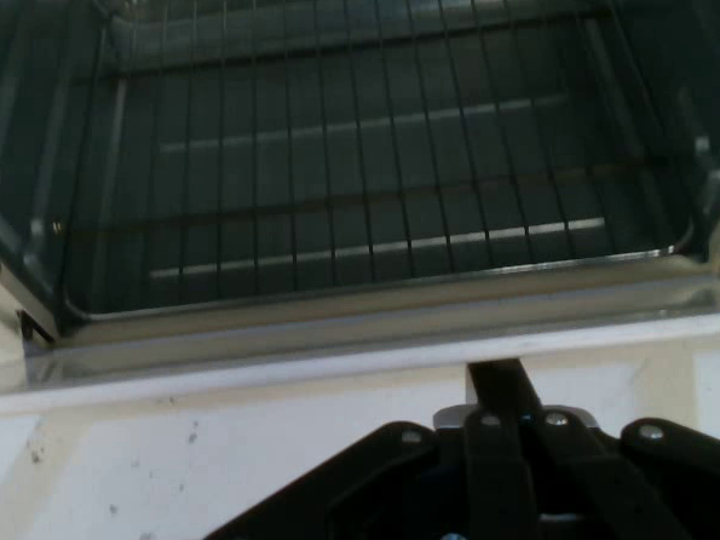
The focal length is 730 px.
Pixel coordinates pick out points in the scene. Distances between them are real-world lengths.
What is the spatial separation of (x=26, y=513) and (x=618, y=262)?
0.367 m

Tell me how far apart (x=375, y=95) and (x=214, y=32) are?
15.7 centimetres

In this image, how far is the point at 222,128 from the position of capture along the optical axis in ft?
1.815

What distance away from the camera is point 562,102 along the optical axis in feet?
1.738

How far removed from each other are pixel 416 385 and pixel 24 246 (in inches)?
9.27

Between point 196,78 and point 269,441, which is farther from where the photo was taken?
point 196,78

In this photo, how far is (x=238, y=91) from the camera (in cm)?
57.2

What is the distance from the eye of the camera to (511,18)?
58.0 centimetres

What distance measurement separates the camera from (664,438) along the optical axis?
13.1 cm

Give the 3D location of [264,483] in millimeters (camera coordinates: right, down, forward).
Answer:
(-54, 121, 414)

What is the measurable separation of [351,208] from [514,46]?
0.190 m

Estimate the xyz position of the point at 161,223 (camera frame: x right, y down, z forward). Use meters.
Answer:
(-0.138, -0.032, 0.511)

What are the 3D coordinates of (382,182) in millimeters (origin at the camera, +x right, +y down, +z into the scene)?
(16, -62, 511)

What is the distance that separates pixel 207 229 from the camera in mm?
505

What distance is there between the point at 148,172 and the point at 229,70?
0.112 meters

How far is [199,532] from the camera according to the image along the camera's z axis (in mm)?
406

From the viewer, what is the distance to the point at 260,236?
19.59 inches

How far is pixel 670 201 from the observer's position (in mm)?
451

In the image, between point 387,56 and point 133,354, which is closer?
point 133,354

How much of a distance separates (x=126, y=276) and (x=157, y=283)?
0.88 inches

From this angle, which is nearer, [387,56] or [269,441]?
[269,441]
